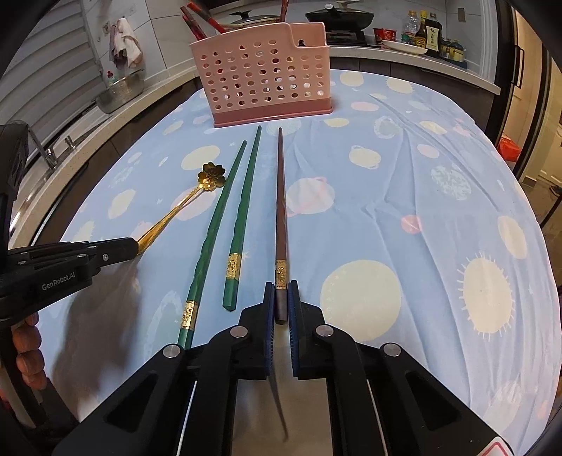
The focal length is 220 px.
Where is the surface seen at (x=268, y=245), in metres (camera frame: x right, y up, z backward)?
(-0.009, -0.007, -0.156)

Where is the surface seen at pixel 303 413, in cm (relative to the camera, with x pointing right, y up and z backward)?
(1.2, -9.6, -8.8)

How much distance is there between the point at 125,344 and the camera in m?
0.119

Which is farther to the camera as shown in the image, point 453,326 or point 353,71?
point 353,71

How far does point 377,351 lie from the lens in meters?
0.067

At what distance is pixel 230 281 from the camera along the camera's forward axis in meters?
0.139

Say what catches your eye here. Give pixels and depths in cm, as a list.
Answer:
- worktop (386,182): 17.7 cm

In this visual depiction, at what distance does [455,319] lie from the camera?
0.330 ft

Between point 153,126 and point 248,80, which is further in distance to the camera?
point 153,126

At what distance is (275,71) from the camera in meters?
0.229

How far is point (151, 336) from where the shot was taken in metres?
0.123

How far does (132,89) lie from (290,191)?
921mm

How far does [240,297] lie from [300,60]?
284 millimetres

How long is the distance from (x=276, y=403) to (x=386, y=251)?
12.0cm

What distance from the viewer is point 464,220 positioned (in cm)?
14.1

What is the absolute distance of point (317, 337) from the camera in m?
0.072

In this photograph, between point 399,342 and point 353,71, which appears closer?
point 399,342

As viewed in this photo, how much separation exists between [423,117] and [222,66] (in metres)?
0.314
